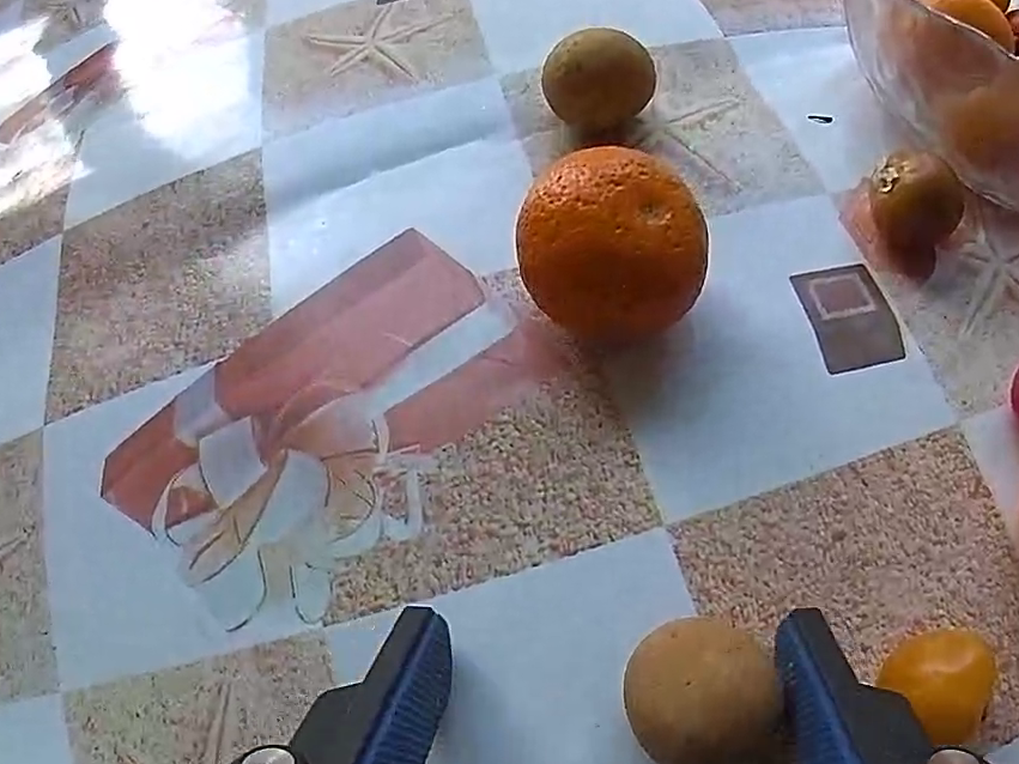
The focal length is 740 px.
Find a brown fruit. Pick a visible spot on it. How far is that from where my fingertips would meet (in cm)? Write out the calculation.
Where the fingertips would meet: pixel (610, 625), depth ≈ 13.1 cm
Brown fruit: pixel (703, 691), depth ≈ 10.3 cm
Ahead = object depth − fingertip depth = 10.3 − 13.1 = -2.8 cm
Right of the fingertips ≈ 1.4 cm
Down from the fingertips ≈ 0.3 cm
Straight-line distance = √(ahead² + right² + down²) = √((-2.8)² + 1.4² + 0.3²) = 3.1 cm
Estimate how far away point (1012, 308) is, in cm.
15.4
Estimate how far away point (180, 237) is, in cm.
16.0
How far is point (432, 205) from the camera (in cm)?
16.3
